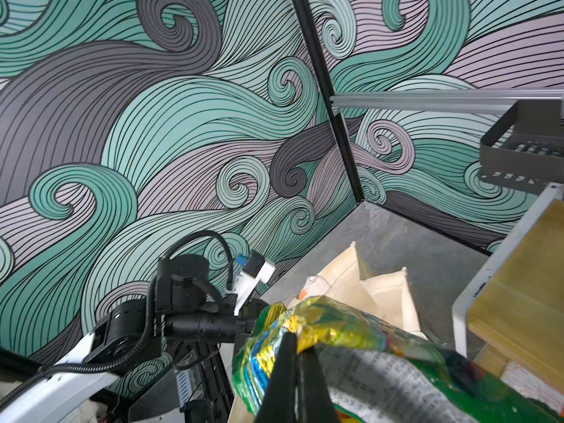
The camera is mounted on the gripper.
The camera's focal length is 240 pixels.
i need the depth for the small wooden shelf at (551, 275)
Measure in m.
Seen from the camera, the small wooden shelf at (551, 275) lies at a depth of 0.230 meters.
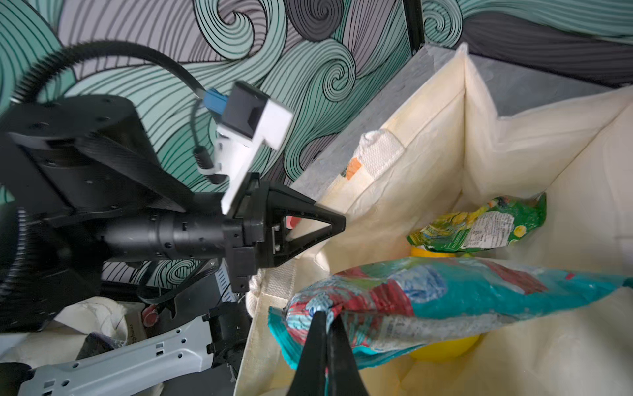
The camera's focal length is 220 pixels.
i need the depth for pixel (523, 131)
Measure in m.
Seen from the camera, pixel (523, 131) lies at a depth of 0.158 meters.
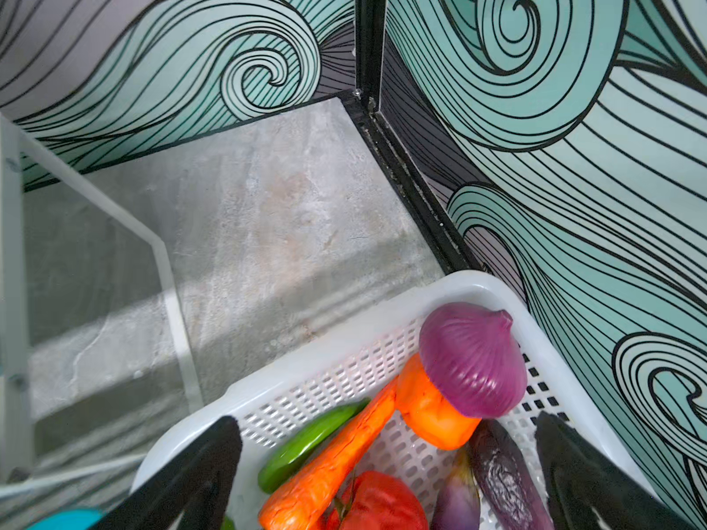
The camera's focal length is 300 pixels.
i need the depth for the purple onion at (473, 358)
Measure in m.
Seen from the camera, the purple onion at (473, 358) lies at a depth of 0.173 meters.
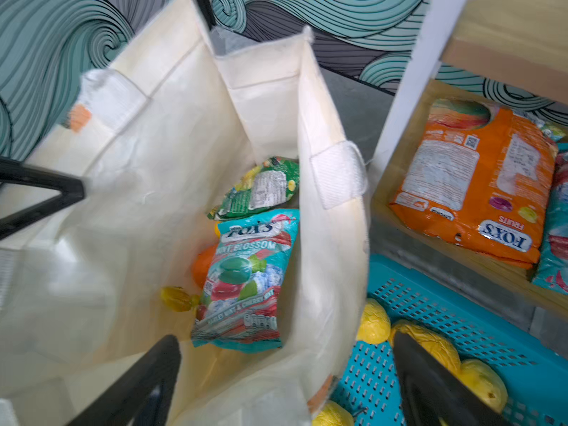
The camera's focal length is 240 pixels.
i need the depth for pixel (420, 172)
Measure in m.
Seen from the camera, pixel (420, 172) lies at a depth of 0.244 meters.
